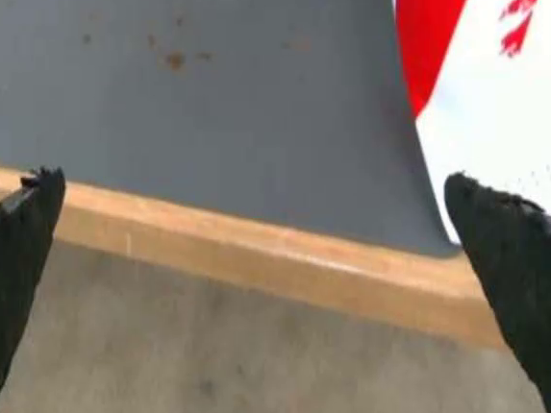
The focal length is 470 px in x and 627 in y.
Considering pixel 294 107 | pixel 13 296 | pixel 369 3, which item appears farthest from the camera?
pixel 369 3

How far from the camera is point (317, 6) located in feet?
1.21

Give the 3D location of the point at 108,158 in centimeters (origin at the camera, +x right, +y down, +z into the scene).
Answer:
(-9.7, -2.1, 26.1)

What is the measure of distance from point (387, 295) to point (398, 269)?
0.44 inches

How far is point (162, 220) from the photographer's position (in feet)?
0.80

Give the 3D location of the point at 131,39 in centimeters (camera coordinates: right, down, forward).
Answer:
(-10.5, -9.1, 32.7)

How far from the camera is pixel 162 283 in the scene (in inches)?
42.70

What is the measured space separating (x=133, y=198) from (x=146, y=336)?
2.680ft

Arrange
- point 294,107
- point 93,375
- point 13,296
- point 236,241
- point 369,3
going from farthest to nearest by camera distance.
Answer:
point 93,375
point 369,3
point 294,107
point 236,241
point 13,296

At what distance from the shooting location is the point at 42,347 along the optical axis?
96.7cm

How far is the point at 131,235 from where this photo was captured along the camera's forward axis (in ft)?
0.81

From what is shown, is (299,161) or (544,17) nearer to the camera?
(544,17)

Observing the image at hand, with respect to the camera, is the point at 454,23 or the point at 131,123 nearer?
the point at 454,23

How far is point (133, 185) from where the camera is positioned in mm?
252

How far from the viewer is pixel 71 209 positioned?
0.24 metres

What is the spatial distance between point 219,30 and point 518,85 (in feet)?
0.68

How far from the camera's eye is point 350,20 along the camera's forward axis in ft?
1.18

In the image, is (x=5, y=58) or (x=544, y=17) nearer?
(x=544, y=17)

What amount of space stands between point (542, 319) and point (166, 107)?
0.23 m

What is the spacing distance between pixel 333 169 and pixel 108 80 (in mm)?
154

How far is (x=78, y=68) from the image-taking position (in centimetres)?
30.4

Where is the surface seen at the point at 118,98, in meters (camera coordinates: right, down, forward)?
(-0.101, -0.053, 0.291)

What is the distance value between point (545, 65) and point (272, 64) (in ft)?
0.56
